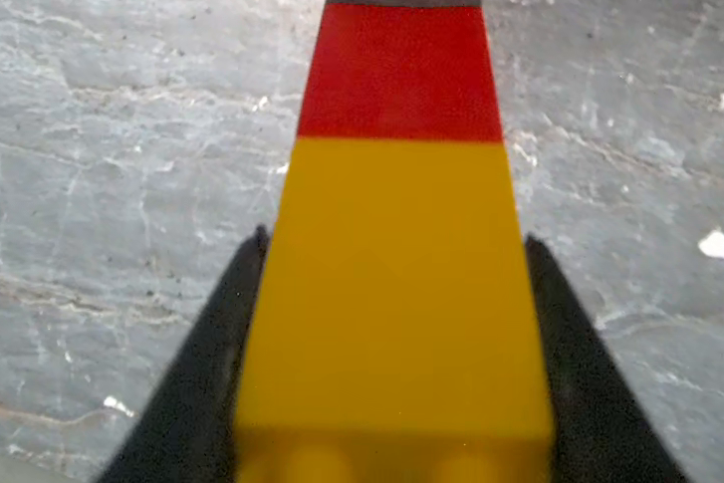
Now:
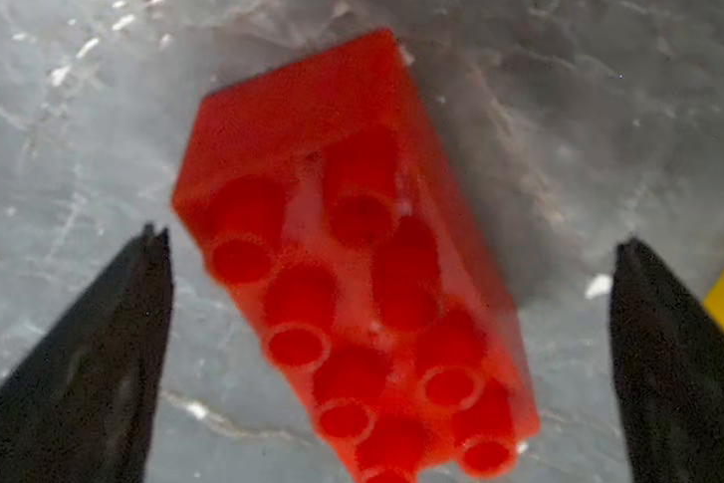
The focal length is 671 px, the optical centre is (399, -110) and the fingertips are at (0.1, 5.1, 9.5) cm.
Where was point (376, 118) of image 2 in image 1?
out of view
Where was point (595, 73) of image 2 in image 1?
out of view
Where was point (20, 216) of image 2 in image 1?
[658, 33]
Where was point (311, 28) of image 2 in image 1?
out of view
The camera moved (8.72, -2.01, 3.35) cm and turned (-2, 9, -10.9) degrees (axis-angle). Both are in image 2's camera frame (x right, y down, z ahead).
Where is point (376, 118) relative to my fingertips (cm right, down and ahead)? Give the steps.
In image 1: out of view, so can't triangulate
Depth: about 8.5 cm
Right of the camera: about -0.3 cm
Down from the camera: about 2.7 cm
From the fingertips = (right, down, depth) - fingertips = (-0.3, 2.7, 8.5) - (0.1, 5.1, 9.5) = (-0.4, -2.4, -1.0) cm
Between the fingers? no
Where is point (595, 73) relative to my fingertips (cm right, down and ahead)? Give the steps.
In image 1: out of view, so can't triangulate
Depth: about 10.4 cm
Right of the camera = (x - centre x) * depth / focal length = (595 - 399) * 10.4 / 671 = 3.0 cm
Down from the camera = (y - centre y) * depth / focal length = (73 - (-110)) * 10.4 / 671 = 2.8 cm
From the fingertips = (right, down, depth) - fingertips = (3.0, 2.8, 10.4) - (0.1, 5.1, 9.5) = (2.9, -2.3, 0.9) cm
Between the fingers? no
